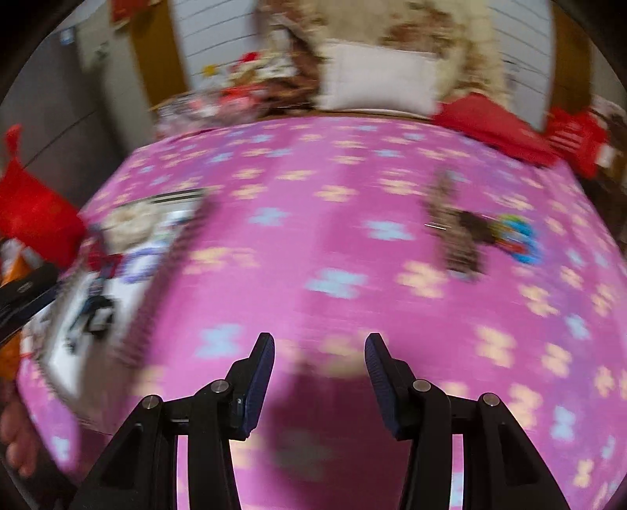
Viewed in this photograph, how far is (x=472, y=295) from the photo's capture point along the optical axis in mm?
201

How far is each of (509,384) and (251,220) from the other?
336 millimetres

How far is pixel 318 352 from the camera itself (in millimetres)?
188

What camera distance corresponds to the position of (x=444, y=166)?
35.0 centimetres

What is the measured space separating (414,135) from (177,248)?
512 mm

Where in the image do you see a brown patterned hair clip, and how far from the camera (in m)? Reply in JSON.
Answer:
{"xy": [454, 232], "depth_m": 0.226}

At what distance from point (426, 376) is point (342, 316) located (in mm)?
88

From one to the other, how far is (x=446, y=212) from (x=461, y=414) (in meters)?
0.243

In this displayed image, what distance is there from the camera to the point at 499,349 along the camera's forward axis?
16.5 cm

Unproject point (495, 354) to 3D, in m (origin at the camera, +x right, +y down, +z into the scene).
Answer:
(0.159, 0.068, 0.163)

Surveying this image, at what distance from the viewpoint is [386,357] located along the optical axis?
0.095m

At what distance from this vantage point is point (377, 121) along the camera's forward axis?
0.505 m

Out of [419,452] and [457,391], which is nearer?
[419,452]

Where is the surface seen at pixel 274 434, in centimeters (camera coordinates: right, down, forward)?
(-3.1, 11.6, 15.0)

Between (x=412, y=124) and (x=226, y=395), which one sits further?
(x=412, y=124)

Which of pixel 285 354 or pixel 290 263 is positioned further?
pixel 290 263

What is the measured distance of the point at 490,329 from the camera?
0.584ft

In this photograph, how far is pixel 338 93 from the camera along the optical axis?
653 mm

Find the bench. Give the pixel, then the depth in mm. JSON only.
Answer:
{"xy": [333, 235], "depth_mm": 265}
